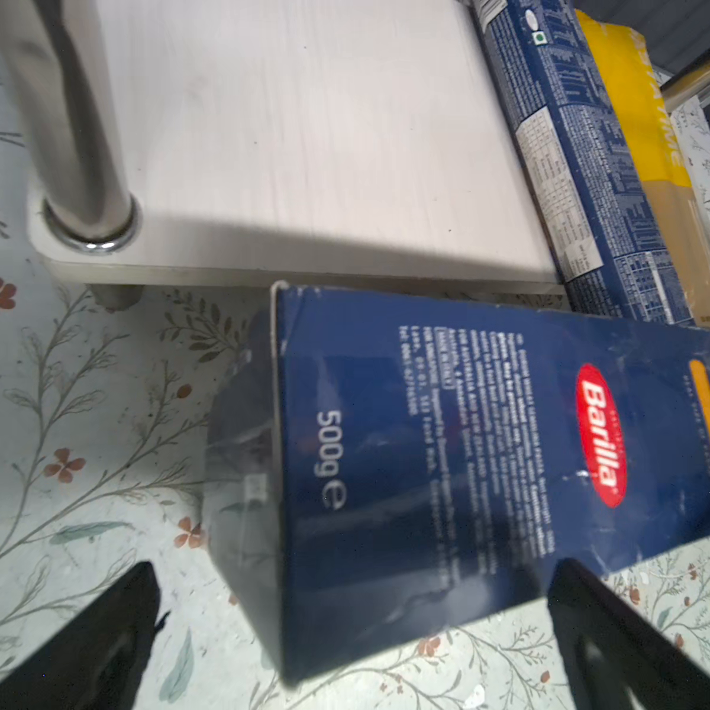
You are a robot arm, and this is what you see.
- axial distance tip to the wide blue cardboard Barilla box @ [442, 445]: 1.2 centimetres
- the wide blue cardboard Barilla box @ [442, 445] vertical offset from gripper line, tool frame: up: 2.8 centimetres
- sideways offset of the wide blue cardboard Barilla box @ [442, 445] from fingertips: right: 2.1 centimetres
